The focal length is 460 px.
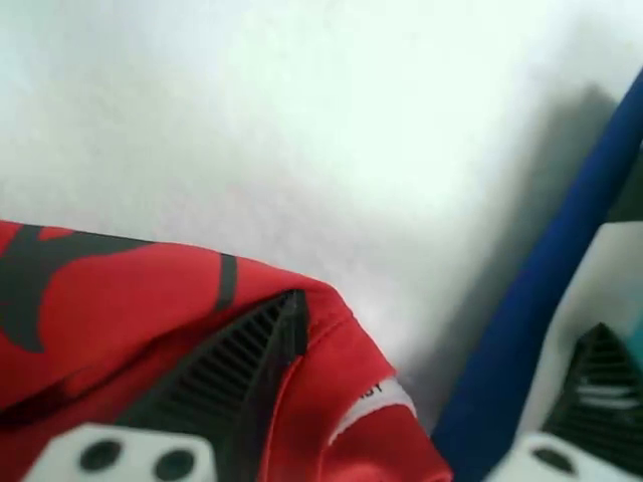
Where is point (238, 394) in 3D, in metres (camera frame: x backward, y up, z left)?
(-0.092, -0.032, 0.016)

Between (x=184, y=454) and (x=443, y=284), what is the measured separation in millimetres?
88

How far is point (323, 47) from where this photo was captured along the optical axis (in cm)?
12.8

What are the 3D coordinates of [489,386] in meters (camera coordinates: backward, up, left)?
(-0.134, -0.045, -0.051)

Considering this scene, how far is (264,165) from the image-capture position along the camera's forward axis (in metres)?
0.13

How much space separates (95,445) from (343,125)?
0.10 meters

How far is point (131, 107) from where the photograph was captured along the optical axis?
0.419 ft

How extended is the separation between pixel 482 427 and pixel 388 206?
7.0cm

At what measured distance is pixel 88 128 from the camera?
0.13 meters

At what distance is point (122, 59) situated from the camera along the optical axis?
4.98 inches

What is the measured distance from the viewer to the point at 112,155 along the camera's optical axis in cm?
12.9

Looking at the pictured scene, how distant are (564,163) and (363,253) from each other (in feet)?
0.21

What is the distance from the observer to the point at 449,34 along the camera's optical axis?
129 millimetres

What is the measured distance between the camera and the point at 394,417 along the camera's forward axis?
0.12 meters

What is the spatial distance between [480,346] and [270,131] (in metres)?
0.09

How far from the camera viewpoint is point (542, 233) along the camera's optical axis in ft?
0.45

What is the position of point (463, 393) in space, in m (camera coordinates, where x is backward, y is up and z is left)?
(-0.136, -0.047, -0.044)

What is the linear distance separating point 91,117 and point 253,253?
59 mm
